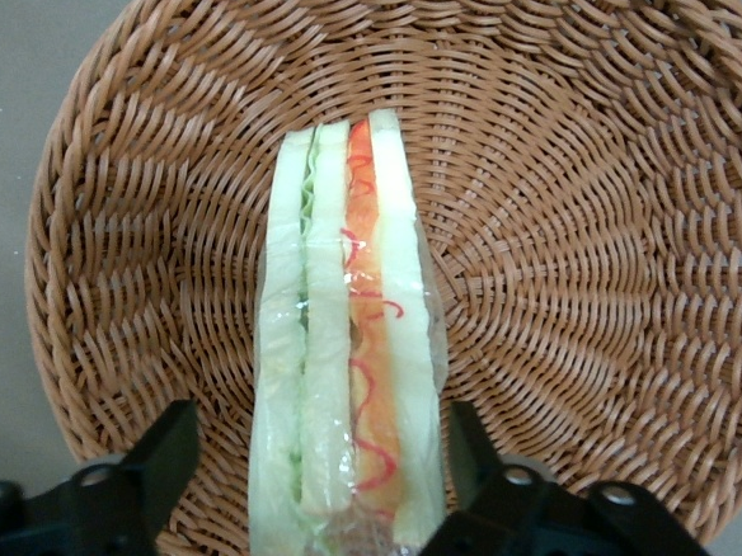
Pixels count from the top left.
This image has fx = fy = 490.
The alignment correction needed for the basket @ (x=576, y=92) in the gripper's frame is 4 inches right and 4 inches up.
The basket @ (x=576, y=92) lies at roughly 8 inches from the camera.
